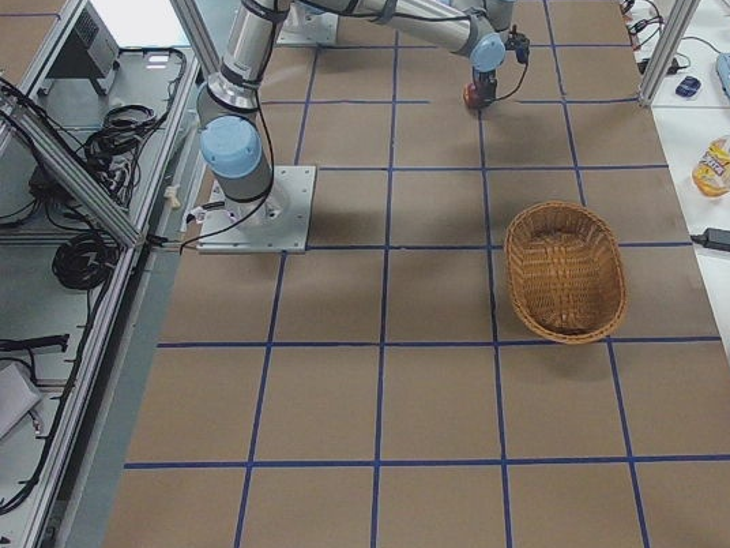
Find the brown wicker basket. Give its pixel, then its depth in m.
(567, 271), 1.119 m
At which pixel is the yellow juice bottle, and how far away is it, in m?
(719, 168), 1.273 m
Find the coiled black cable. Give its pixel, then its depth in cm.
(86, 262), 198.9 cm
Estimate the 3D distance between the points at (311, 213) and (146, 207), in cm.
122.2
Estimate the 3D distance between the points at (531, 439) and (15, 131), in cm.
158.3
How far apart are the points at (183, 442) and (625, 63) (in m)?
1.511
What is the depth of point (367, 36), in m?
1.564
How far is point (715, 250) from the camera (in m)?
1.257
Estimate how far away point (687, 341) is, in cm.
105.7
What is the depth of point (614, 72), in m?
1.472
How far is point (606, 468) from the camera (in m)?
0.935
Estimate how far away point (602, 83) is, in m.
1.452
